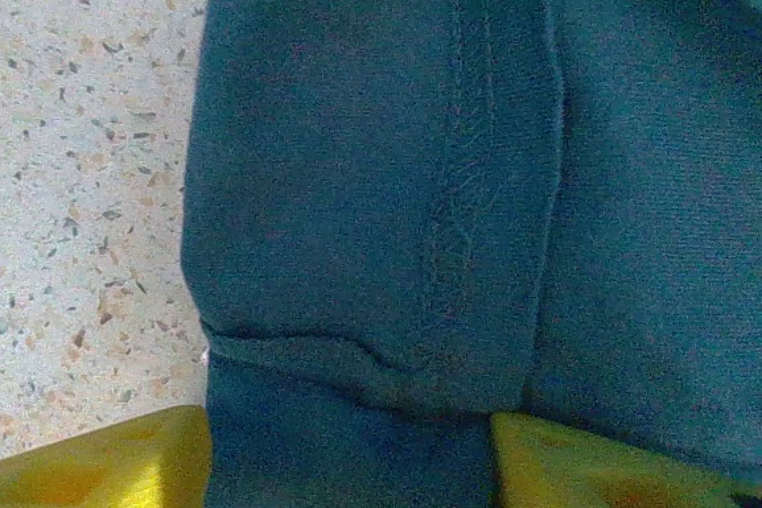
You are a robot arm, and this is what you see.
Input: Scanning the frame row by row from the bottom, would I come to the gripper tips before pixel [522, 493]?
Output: No.
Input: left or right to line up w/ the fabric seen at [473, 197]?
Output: Pretty sure it's right.
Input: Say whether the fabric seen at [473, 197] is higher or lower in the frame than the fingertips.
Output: In the frame, the fabric seen at [473, 197] appears higher than the fingertips.
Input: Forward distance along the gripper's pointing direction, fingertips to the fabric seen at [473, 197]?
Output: Close to 0.018 m.
